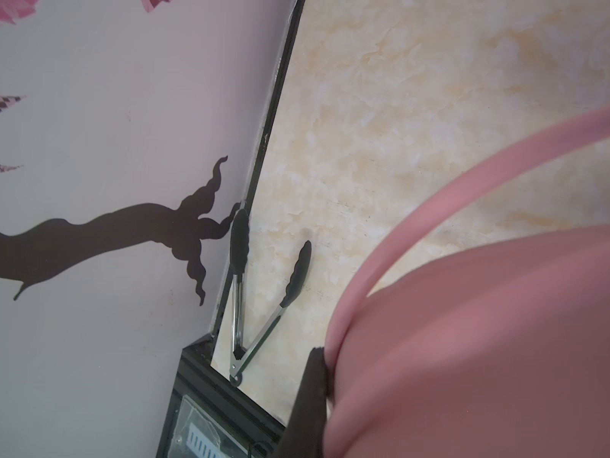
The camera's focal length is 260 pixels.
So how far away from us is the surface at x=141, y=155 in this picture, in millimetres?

345 mm

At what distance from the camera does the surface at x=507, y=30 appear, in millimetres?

252 mm

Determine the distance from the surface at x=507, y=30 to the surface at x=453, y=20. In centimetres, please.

6.1 cm

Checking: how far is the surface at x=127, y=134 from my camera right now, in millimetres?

326 mm

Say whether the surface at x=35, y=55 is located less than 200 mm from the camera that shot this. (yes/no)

No

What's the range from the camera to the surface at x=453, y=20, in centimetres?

28.1 cm

